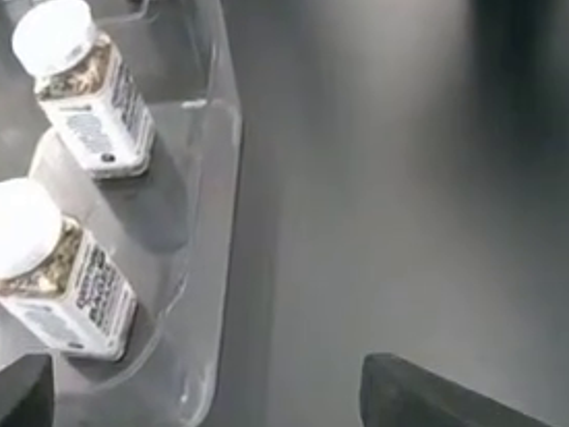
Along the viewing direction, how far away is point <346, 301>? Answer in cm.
35.3cm
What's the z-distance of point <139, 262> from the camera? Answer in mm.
386mm
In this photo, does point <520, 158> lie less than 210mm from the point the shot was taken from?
no
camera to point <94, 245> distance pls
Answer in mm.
315mm
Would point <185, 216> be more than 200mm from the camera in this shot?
yes
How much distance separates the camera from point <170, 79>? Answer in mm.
438mm
